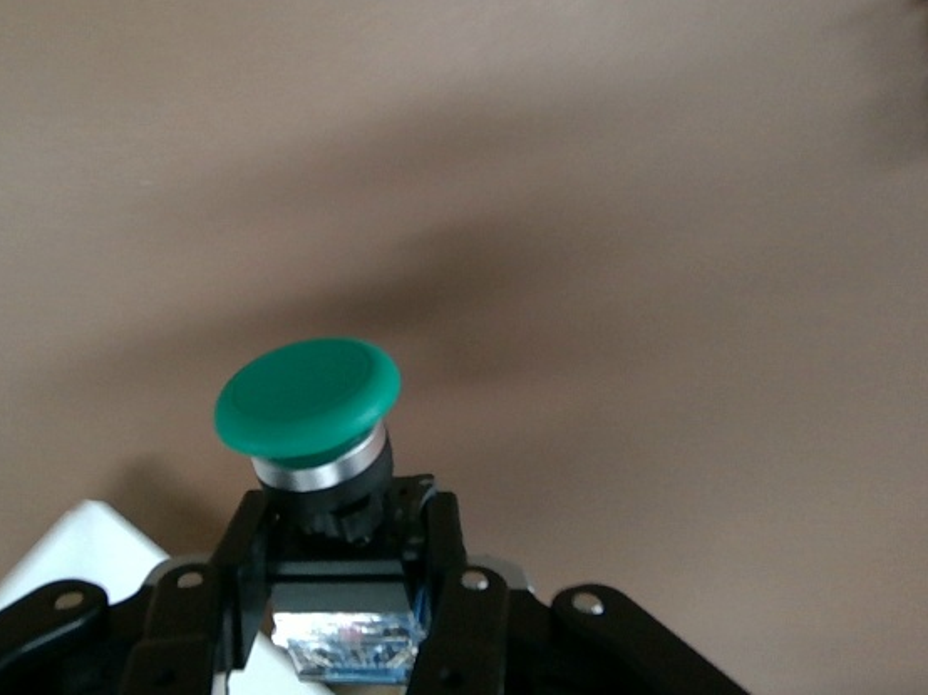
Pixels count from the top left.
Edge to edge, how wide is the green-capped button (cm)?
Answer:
3.8 cm.
